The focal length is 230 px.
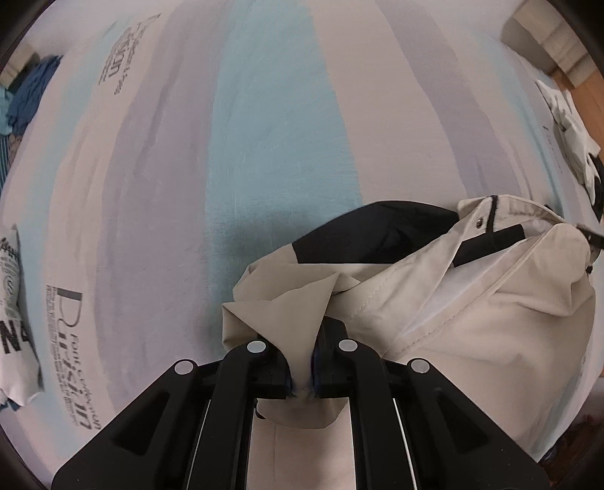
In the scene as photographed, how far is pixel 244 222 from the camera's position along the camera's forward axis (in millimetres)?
208

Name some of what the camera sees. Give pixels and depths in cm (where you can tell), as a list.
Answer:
- striped bed sheet [264,151]: 22.2 cm
- folded white printed garment [15,320]

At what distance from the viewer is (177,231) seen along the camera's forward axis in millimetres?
204

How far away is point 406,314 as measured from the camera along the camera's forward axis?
11.2cm

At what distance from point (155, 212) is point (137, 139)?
0.391ft

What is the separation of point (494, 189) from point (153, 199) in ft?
1.287

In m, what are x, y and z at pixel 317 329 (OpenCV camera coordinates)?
(0.007, 0.031, 0.086)

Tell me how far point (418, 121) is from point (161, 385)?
318 millimetres

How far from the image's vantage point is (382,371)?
0.202ft

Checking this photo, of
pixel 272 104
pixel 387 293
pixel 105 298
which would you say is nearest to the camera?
pixel 387 293

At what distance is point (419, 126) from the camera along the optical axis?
0.727 feet

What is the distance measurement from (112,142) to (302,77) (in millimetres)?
274

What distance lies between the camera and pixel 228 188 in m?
0.214

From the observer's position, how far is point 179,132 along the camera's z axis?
0.733ft

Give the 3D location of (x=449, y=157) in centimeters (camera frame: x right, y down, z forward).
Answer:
(17.4, -10.7, 21.5)

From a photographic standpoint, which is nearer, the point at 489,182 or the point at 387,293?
the point at 387,293

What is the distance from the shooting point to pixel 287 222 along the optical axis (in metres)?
0.207

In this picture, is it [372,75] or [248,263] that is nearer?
[248,263]
